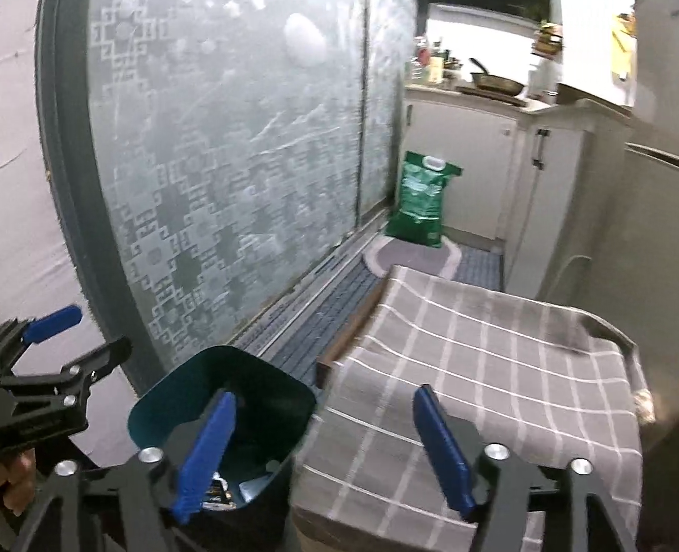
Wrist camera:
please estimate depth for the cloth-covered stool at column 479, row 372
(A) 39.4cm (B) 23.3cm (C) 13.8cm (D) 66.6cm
(B)
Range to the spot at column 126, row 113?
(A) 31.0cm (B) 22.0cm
(A)
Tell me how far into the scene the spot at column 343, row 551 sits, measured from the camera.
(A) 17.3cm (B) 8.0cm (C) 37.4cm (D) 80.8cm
(A)
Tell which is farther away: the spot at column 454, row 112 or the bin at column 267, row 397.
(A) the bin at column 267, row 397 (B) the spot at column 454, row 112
(B)
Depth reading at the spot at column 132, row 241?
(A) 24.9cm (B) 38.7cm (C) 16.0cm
(B)
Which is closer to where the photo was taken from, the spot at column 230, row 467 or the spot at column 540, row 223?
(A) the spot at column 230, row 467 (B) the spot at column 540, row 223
(A)
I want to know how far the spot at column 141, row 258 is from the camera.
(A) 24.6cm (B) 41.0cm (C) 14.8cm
(B)
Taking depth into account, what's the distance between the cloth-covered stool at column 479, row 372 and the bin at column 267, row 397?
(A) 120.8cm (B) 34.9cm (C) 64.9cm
(B)
